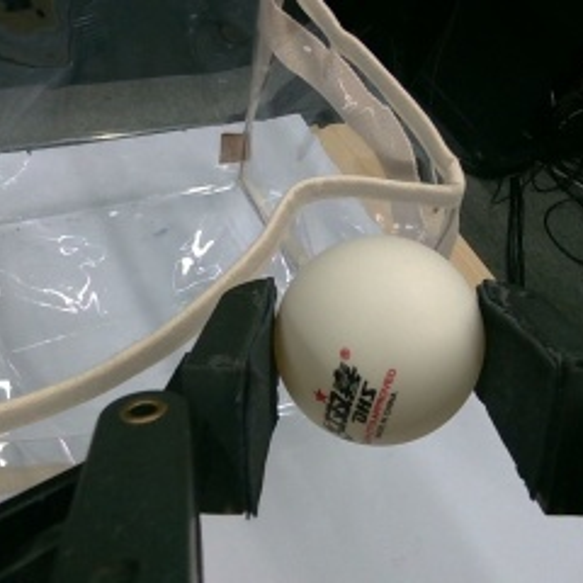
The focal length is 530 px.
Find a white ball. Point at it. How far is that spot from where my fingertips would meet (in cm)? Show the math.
Where the fingertips would meet: pixel (376, 321), depth ≈ 11.2 cm
White ball: pixel (380, 334), depth ≈ 7.3 cm
Forward = object depth − fingertip depth = 7.3 − 11.2 = -3.9 cm
Right of the fingertips ≈ -0.3 cm
Down from the fingertips ≈ -0.1 cm
Distance = √(forward² + right² + down²) = √((-3.9)² + (-0.3)² + (-0.1)²) = 3.9 cm
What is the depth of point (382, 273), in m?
0.079
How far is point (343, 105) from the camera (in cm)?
28.1
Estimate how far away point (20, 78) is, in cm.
32.3
